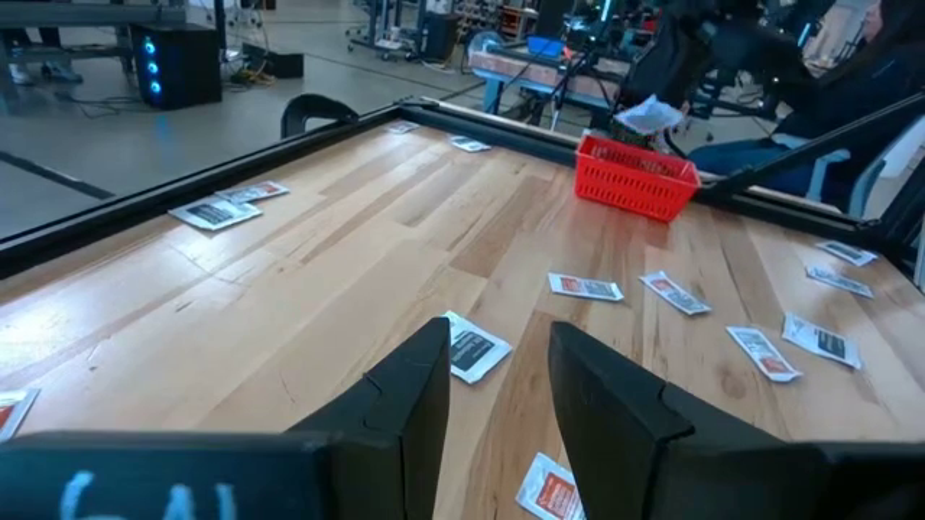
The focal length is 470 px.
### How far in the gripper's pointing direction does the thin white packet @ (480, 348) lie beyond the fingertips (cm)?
~19.1 cm

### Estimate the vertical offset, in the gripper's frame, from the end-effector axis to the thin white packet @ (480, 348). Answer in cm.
down: 11.1 cm

